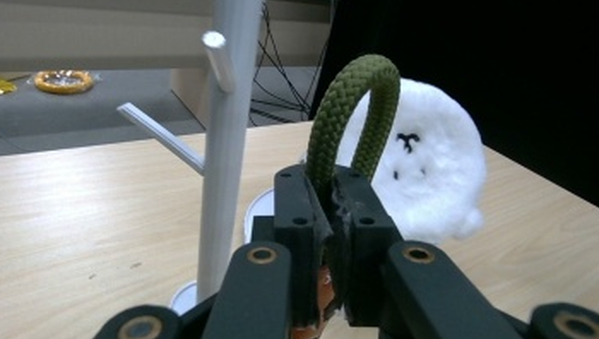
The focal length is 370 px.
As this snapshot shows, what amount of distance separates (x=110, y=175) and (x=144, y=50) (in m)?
1.305

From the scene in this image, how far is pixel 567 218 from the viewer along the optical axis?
0.511 m

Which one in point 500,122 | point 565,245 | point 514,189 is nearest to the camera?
point 565,245

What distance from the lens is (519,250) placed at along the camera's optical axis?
0.428 m

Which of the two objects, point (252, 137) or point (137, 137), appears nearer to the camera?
point (252, 137)

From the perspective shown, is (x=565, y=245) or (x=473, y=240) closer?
(x=473, y=240)

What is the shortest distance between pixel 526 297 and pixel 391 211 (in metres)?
0.200

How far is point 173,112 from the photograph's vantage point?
202.6cm

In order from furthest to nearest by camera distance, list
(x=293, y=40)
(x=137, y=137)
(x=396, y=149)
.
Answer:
(x=293, y=40)
(x=137, y=137)
(x=396, y=149)

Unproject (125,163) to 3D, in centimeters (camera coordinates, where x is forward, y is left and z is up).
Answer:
(42.0, 20.0, 0.7)

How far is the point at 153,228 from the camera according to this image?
342 millimetres

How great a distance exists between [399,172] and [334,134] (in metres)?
0.215

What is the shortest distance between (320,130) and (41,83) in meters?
2.290

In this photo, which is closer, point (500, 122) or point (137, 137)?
point (500, 122)

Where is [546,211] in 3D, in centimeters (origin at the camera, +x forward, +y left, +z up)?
(51.6, -33.8, -5.7)

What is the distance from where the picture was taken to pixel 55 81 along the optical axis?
1.917 m

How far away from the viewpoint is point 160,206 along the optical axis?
14.57 inches

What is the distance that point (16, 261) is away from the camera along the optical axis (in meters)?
0.283

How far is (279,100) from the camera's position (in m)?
2.169

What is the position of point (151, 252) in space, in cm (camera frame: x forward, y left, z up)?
(31.8, 12.9, -7.2)

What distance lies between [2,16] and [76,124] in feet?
2.013

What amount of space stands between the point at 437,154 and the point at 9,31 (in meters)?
1.500

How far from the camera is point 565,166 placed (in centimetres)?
106.6
